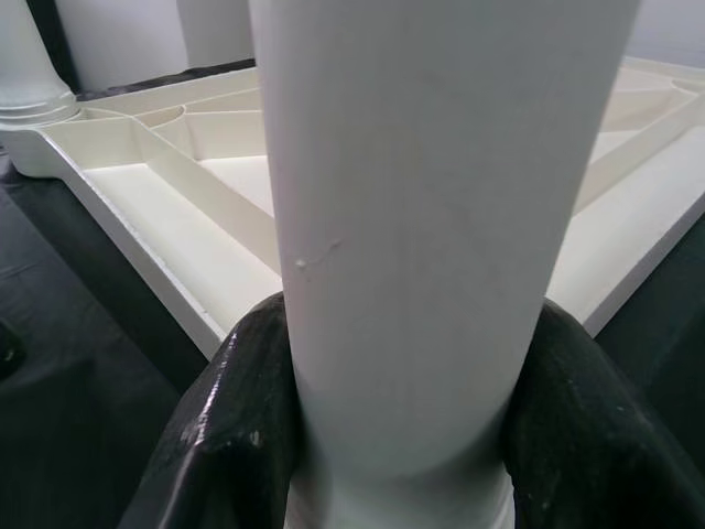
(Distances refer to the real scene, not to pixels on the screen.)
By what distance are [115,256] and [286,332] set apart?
0.204 meters

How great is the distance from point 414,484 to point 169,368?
12.9 centimetres

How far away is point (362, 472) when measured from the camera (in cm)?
6.6

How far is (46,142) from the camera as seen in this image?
28.5 centimetres

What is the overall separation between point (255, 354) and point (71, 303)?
18.2cm

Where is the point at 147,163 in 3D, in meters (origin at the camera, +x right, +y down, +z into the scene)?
(-0.140, -0.065, 0.303)

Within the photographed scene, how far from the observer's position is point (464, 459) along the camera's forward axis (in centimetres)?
6.6

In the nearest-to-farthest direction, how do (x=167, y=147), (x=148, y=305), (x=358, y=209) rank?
1. (x=358, y=209)
2. (x=148, y=305)
3. (x=167, y=147)

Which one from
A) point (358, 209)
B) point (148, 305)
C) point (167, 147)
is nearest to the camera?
point (358, 209)

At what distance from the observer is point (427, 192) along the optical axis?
0.049 m

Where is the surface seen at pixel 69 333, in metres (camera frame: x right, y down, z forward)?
(-0.119, 0.031, 0.188)

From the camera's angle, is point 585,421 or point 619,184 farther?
point 619,184

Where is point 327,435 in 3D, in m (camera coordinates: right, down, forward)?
(-0.004, 0.026, 0.065)

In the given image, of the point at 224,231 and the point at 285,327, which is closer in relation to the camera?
the point at 285,327

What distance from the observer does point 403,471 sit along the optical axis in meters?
0.065

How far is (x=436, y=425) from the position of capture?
0.199 feet

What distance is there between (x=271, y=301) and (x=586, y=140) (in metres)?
0.052

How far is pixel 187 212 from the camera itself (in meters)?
0.252

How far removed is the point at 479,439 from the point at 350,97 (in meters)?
0.050

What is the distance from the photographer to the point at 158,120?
30.7 centimetres

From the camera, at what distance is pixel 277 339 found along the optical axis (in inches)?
2.62

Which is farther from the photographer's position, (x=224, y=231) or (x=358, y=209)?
(x=224, y=231)
